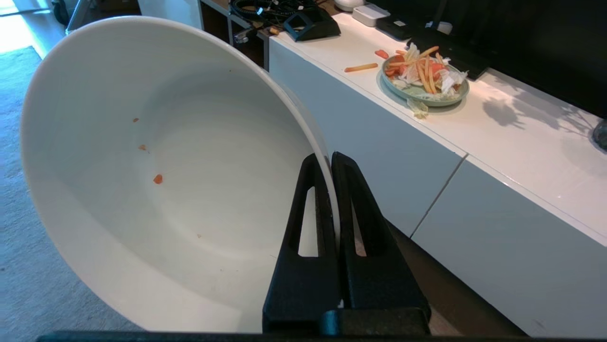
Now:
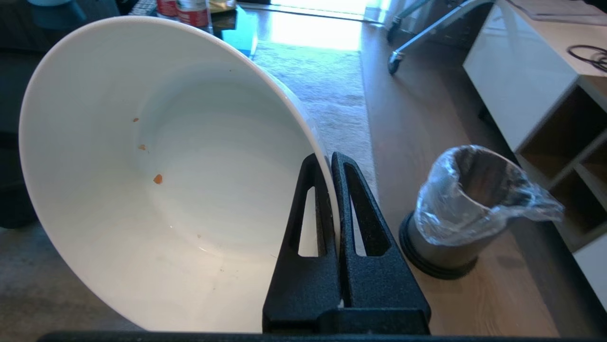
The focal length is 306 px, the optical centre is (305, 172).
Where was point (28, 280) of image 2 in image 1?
out of view
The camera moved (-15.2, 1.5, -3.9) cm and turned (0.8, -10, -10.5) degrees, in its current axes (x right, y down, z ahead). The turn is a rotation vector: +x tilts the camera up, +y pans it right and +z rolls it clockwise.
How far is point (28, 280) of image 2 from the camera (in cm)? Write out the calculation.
Match in image 1: out of view, so can't triangulate
Estimated depth ~ 75.0 cm
